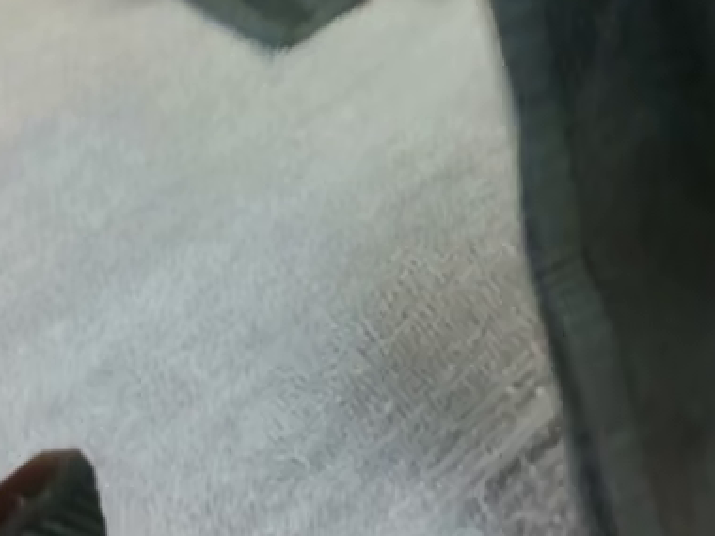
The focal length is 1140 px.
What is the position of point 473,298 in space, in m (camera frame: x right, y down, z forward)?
(0.053, 0.014, 0.524)

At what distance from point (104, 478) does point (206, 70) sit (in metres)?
0.257

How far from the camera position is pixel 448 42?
0.650 m

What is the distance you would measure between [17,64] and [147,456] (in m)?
0.269

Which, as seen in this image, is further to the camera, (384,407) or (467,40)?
(467,40)

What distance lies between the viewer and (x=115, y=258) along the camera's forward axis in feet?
1.775

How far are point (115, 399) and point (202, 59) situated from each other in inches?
9.00

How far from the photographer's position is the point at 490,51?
645mm

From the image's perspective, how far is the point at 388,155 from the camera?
588mm

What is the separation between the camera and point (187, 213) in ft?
1.837

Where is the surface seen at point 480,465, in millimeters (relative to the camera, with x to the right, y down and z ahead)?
(50, 80, 466)

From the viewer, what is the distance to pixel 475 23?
0.661 meters

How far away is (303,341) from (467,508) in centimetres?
10.7

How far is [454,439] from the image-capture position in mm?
473

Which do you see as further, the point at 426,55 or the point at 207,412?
the point at 426,55

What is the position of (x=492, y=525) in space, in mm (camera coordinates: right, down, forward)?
(52, 100, 447)

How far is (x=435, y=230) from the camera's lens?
21.77 inches

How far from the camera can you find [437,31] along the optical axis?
2.155 feet

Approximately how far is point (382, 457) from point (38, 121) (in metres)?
0.271

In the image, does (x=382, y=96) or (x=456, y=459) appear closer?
(x=456, y=459)

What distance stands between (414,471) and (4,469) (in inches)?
6.40
